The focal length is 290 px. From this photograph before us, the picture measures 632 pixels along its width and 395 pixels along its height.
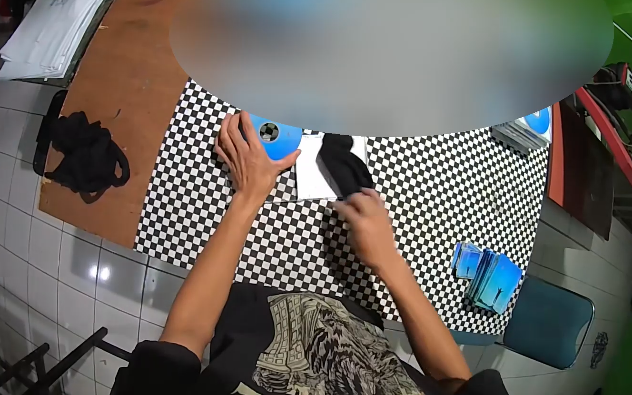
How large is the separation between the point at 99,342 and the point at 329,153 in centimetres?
152.8

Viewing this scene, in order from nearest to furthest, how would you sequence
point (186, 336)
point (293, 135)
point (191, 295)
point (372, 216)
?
point (186, 336)
point (191, 295)
point (372, 216)
point (293, 135)

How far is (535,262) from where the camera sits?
5.054 feet

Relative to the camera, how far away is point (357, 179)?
541 millimetres

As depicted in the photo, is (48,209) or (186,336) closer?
(186,336)

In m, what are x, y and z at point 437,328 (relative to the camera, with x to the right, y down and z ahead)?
(0.195, 0.204, 0.403)

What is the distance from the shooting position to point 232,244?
44.0 centimetres

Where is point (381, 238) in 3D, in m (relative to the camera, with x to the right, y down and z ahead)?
(0.103, 0.064, 0.448)

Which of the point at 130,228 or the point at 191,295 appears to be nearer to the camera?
the point at 191,295

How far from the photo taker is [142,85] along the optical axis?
0.499 m

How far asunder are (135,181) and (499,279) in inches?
31.81

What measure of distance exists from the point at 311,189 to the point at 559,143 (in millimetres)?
904

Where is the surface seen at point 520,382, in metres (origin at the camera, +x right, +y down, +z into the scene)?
(1.564, 1.337, 1.461)

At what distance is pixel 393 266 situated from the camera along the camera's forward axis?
445 mm

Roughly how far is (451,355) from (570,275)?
6.838 ft

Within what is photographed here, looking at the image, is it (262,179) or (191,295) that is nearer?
(191,295)

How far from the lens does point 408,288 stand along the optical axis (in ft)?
1.428

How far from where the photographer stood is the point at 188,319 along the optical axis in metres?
0.328

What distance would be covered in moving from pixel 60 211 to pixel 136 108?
28.5 centimetres

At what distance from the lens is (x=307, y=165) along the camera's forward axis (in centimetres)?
54.8

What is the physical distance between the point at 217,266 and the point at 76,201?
38.0 centimetres

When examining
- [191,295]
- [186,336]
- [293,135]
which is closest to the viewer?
[186,336]

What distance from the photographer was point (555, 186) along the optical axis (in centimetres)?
73.2
